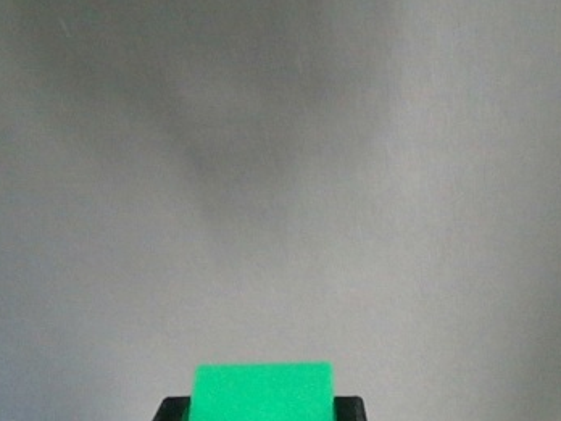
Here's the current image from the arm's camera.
point (192,139) z distance from camera (centimetres): 26.7
Distance (point (21,86), point (361,29)) (centimetres): 13.8
lens-to-point (361,29) distance (centimetres): 22.4
